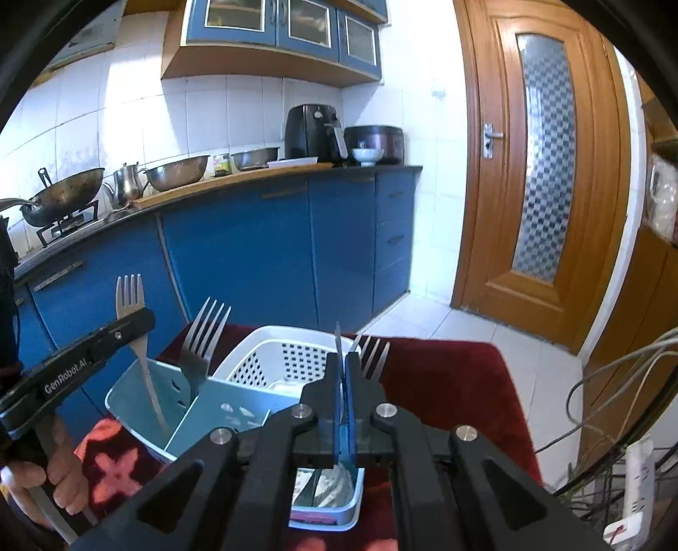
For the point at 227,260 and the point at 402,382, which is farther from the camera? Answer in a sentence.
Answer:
Of the point at 227,260 and the point at 402,382, the more remote from the camera is the point at 227,260.
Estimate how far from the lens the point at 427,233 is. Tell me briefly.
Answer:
The point at 427,233 sits 141.3 cm from the camera.
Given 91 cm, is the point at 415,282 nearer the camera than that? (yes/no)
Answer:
No
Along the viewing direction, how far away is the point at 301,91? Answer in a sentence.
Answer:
Looking through the camera, the point at 301,91 is about 110.6 cm away.
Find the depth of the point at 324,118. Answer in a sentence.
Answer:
The estimated depth of the point at 324,118 from the camera is 91.9 cm.
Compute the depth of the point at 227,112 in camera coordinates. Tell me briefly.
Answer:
The depth of the point at 227,112 is 88.5 cm.
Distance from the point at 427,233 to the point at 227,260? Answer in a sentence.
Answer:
The real-world distance between the point at 227,260 and the point at 427,233 is approximately 113.7 cm.
